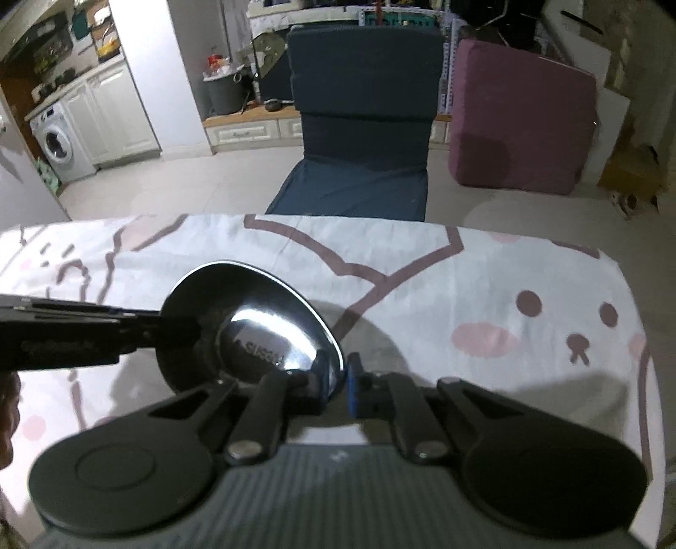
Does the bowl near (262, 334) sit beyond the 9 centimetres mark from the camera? yes
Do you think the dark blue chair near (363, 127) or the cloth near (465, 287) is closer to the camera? cloth
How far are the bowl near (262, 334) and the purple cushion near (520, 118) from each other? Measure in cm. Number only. 159.4
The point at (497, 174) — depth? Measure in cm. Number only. 144.1
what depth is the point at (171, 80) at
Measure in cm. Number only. 143.5
